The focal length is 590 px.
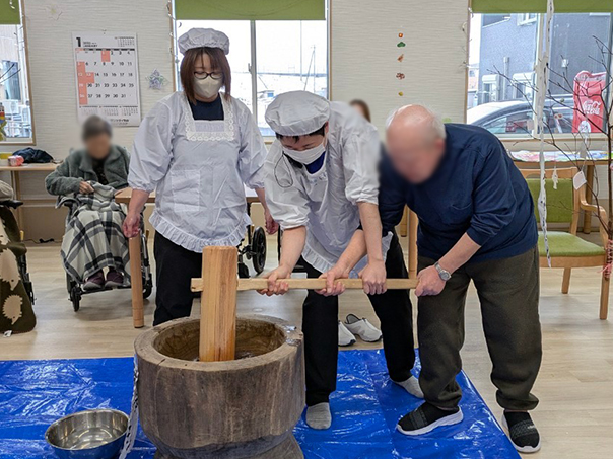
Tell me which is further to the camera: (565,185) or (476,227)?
(565,185)

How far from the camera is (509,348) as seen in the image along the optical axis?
189 cm

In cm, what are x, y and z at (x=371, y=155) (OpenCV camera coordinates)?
(6, -6, 52)

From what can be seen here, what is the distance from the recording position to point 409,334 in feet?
7.27

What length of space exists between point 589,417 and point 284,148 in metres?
1.45

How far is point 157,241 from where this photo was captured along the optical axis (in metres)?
2.20

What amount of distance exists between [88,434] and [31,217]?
2278mm

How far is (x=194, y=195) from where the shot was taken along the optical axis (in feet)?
6.97

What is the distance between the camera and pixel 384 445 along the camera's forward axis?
75.7 inches

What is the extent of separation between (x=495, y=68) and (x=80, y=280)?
295cm

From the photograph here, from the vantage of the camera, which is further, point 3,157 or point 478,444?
point 478,444

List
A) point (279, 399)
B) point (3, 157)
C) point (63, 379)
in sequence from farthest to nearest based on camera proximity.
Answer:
point (63, 379) > point (279, 399) > point (3, 157)

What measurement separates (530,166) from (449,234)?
312 centimetres

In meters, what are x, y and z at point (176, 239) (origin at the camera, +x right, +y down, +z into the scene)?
(-0.47, 0.04, 2.14)

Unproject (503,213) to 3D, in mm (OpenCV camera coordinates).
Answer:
(532, -44, 1615)

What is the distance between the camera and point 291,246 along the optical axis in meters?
1.85

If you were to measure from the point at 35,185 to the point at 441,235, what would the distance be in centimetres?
275

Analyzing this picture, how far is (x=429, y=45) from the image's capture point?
4745 millimetres

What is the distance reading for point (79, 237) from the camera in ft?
10.2

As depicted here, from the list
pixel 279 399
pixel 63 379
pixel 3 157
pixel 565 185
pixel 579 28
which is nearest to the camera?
pixel 3 157

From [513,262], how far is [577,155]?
342cm

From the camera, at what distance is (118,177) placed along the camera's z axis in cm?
68

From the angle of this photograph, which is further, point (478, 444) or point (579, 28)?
point (579, 28)
